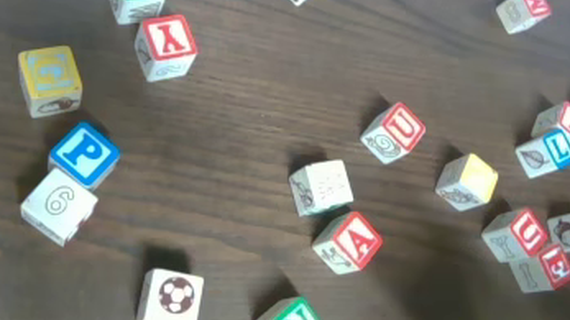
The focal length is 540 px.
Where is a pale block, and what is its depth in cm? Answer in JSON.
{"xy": [173, 289], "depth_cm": 30.5}
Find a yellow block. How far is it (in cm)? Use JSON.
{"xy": [48, 71], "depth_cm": 31.1}
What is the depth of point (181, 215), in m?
0.35
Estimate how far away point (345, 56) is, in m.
0.44
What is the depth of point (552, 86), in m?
0.52
